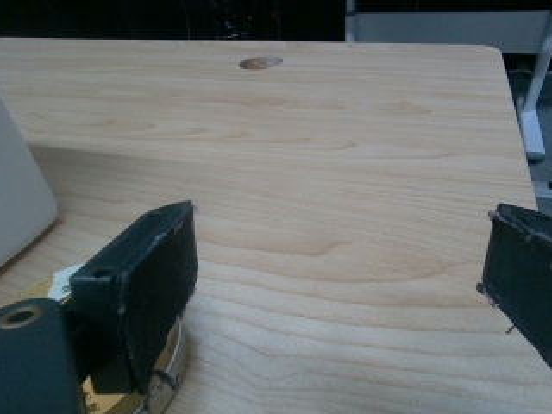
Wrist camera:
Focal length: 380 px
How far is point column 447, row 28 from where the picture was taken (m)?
approximately 1.366 m
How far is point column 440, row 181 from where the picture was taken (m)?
approximately 0.216 m
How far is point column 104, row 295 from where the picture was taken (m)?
approximately 0.063 m
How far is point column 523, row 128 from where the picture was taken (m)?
approximately 1.402 m
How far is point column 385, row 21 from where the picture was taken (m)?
approximately 1.410 m
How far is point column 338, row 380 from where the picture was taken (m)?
approximately 0.131 m
